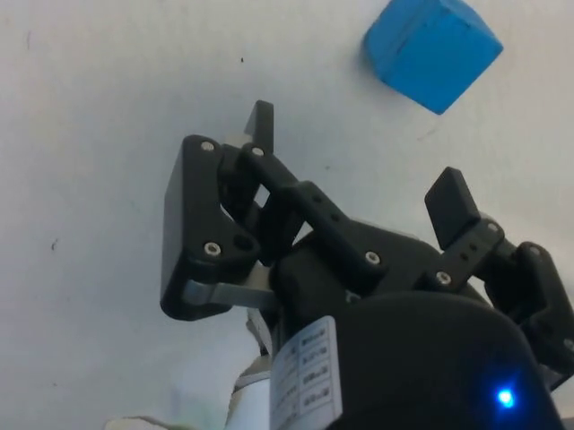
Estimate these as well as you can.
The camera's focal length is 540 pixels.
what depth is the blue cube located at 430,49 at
28.9 cm
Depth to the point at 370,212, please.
43.5 cm
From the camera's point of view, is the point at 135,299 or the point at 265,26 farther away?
The point at 135,299
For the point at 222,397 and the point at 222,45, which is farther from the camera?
The point at 222,397
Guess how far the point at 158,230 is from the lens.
43.3 cm
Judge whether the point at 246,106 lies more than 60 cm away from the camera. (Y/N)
N
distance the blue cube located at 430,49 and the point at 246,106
12.7 cm
